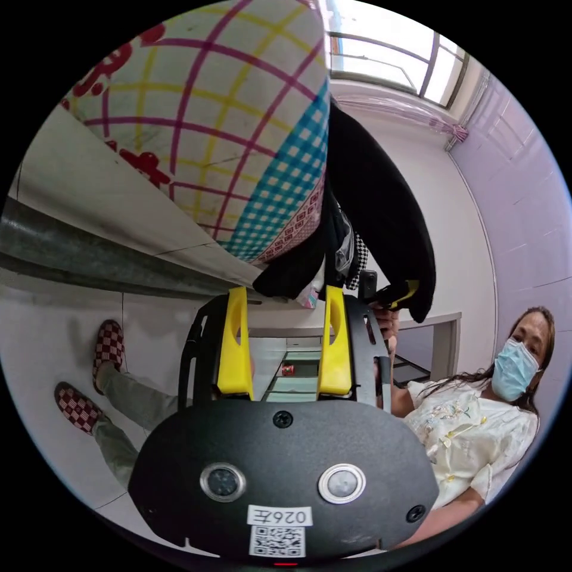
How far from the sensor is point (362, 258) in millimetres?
803

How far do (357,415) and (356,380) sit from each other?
20 millimetres

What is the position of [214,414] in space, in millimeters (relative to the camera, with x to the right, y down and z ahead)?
(-26, 43, 45)

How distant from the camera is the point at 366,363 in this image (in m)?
0.070

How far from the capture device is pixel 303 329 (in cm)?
123.0

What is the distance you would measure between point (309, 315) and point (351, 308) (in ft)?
3.734

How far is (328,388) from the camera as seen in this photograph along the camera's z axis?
6.3 cm

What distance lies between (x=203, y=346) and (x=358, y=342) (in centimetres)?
7.8

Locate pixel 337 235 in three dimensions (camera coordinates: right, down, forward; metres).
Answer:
(0.242, -0.277, 0.803)

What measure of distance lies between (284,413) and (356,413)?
0.025 m

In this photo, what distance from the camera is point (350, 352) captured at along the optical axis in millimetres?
76

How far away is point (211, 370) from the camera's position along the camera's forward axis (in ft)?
0.215

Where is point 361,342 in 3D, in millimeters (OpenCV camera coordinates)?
(37, 27, 79)

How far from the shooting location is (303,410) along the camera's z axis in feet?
0.158

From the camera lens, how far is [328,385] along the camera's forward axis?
0.207 feet

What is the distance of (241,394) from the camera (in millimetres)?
62

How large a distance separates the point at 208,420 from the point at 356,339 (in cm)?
7.5

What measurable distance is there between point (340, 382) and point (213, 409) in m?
0.052
